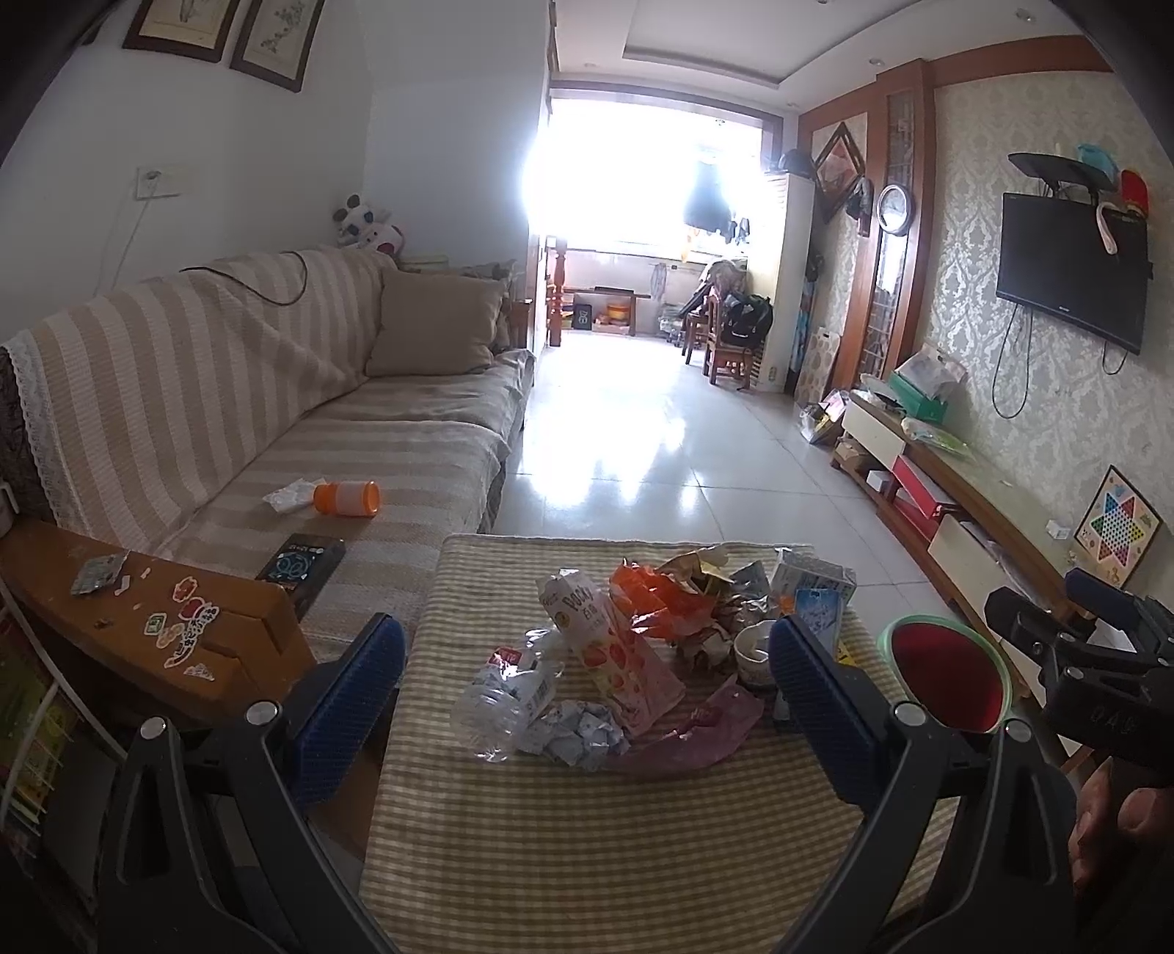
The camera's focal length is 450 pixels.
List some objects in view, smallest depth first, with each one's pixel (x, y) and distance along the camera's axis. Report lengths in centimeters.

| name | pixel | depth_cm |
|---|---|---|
| clear plastic bottle | [490, 717] | 32.2 |
| pink plastic wrapper | [716, 729] | 34.7 |
| pink plastic wrapper | [638, 687] | 36.9 |
| white paper cup | [750, 644] | 37.6 |
| orange plastic bag | [655, 605] | 41.0 |
| black box | [302, 565] | 54.1 |
| orange pill bottle | [343, 498] | 67.6 |
| crumpled white paper | [299, 494] | 72.4 |
| beige pillow | [438, 323] | 148.7 |
| black box | [582, 318] | 447.3 |

